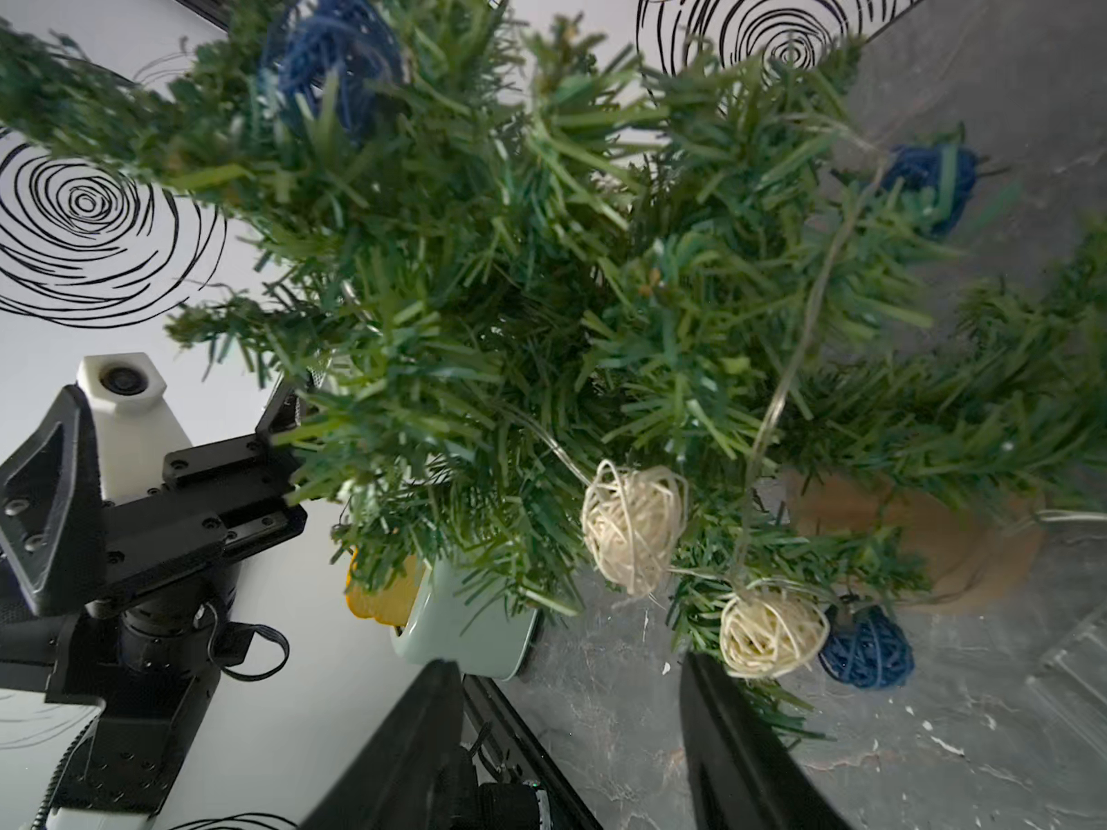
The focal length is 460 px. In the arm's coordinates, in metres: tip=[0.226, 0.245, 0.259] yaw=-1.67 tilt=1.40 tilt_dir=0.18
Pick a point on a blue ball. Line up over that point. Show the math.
Blue ball: at (866, 655)
Spot straight below the gripper: (1087, 800)
Error right in the image ≈ 0.003 m
Error up in the image ≈ 0.025 m
Image right, in the arm's axes = (cos(yaw), sin(yaw)) = (cos(-1.67), sin(-1.67)) = (-0.099, -0.995)
Image up, in the arm's axes = (-sin(yaw), cos(yaw)) = (0.995, -0.099)
Move = error right · image right + error up · image up = 0.003 · (-0.099, -0.995) + 0.025 · (0.995, -0.099) = (0.025, -0.005) m
Target = tip + move = (0.226, 0.245) + (0.025, -0.005) = (0.251, 0.240) m
Distance to move = √(0.025² + (-0.005)²) = 0.025 m
Lined up before moving (within 0.02 m)? 0.025 ≥ 0.02, so no
